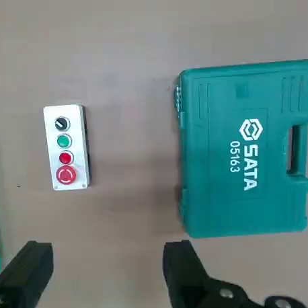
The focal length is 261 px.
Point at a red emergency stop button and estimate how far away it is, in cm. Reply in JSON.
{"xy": [65, 175], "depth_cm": 50.7}
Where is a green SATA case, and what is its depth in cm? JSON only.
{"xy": [245, 148], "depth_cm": 50.9}
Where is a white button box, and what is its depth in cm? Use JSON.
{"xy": [65, 147], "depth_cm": 50.8}
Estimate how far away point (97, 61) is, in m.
0.546
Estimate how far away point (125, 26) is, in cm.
53.1
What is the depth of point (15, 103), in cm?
56.8
